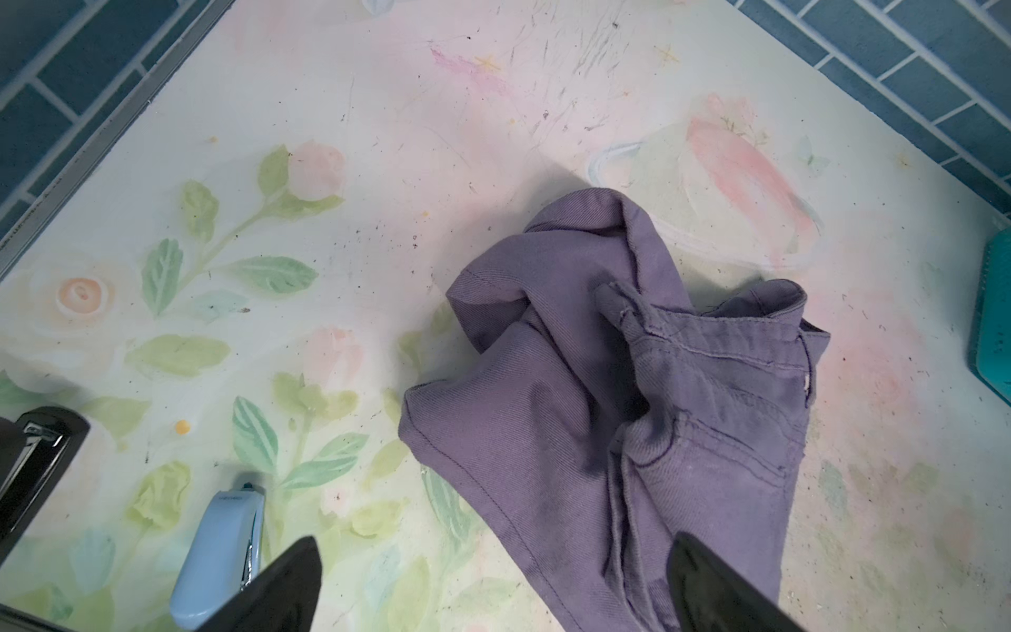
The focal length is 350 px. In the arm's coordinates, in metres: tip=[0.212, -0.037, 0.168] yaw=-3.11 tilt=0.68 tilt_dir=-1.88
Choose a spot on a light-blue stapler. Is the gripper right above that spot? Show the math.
Light-blue stapler: pixel (219, 547)
Spot straight below the gripper: (436, 466)
Gap right in the picture ≈ -0.111 m
Gap up in the picture ≈ -0.033 m
Picture right, in the arm's axes = (cos(yaw), sin(yaw)) = (cos(-3.11), sin(-3.11)) = (-1.000, -0.032)
Picture up, in the arm's axes = (-sin(yaw), cos(yaw)) = (0.032, -1.000)
Move = gap right × picture right + gap up × picture up = -0.111 × (-1.000, -0.032) + (-0.033) × (0.032, -1.000) = (0.110, 0.037) m
Goal = tip + move = (0.212, -0.037) + (0.110, 0.037) = (0.322, 0.000) m
Distance to move = √(0.110² + 0.037²) = 0.116 m
Lined up (within 0.02 m)? 0.116 ≥ 0.02, so no
